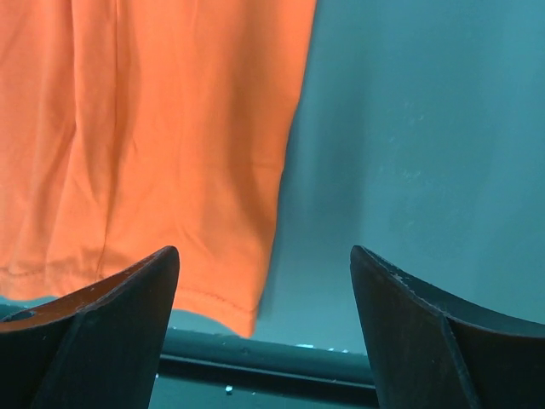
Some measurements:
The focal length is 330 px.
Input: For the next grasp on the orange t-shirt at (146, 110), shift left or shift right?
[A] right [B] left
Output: B
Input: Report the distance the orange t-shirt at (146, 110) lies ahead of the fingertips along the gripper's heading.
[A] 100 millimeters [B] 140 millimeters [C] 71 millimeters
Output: C
